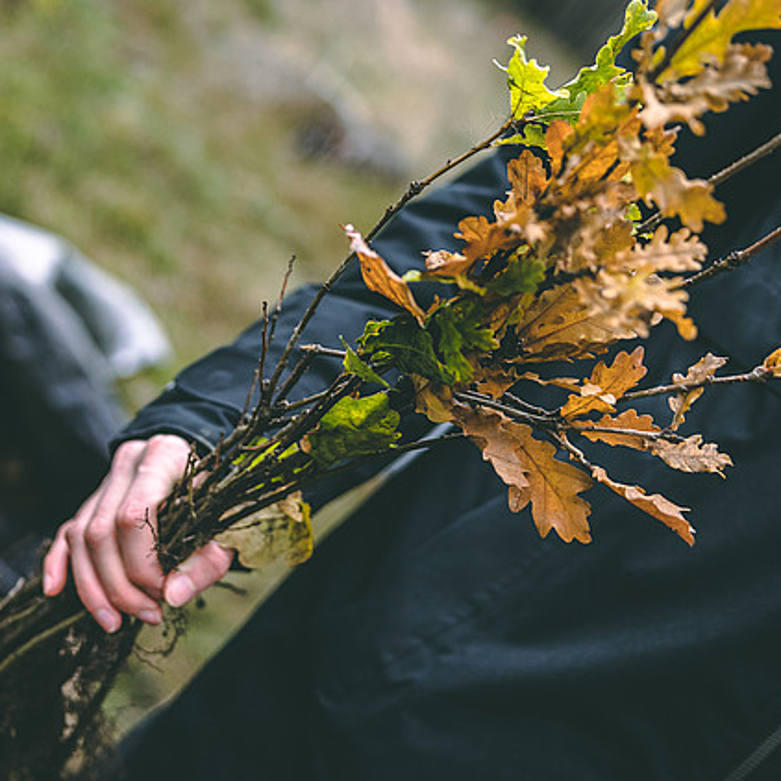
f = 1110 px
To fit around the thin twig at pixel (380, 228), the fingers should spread 5 mm.
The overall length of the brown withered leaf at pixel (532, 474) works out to 99 mm.
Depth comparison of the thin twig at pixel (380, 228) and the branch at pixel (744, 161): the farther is the thin twig.
